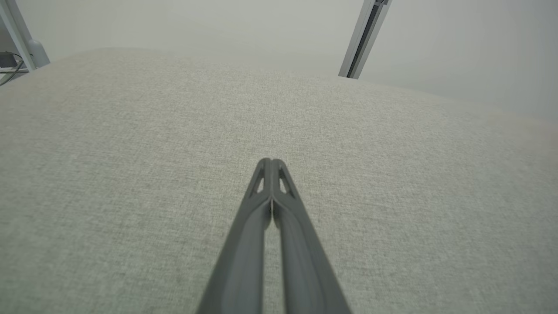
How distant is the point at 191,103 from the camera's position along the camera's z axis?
9.51 inches

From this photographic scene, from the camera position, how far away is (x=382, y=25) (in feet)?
1.991

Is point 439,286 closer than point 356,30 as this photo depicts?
Yes

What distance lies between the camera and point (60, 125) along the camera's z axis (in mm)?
190

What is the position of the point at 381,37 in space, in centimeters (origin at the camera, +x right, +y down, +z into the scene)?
(30.3, -33.2, 62.6)

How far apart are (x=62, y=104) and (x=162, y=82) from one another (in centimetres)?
10.5

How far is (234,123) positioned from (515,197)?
29.1cm

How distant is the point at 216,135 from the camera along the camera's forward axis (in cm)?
20.4

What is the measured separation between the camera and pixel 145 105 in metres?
0.228

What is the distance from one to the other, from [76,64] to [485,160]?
1.841 feet

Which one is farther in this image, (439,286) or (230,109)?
(230,109)

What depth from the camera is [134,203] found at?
0.144 meters

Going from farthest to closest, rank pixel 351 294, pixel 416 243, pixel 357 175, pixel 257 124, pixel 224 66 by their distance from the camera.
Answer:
pixel 224 66 → pixel 257 124 → pixel 357 175 → pixel 416 243 → pixel 351 294

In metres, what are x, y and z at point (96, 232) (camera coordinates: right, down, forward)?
(-0.114, 0.052, 0.128)

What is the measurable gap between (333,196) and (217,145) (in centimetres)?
11.0

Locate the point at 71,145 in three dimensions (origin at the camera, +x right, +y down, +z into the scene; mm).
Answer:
(-175, -3, 173)

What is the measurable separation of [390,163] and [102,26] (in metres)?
0.858

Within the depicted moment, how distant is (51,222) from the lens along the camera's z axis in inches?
5.01

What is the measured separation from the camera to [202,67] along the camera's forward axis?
13.17 inches

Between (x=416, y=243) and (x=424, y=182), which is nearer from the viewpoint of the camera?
(x=416, y=243)

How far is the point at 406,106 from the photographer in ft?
1.055

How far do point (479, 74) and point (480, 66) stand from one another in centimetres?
2.7

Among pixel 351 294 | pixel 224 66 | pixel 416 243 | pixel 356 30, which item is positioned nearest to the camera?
pixel 351 294
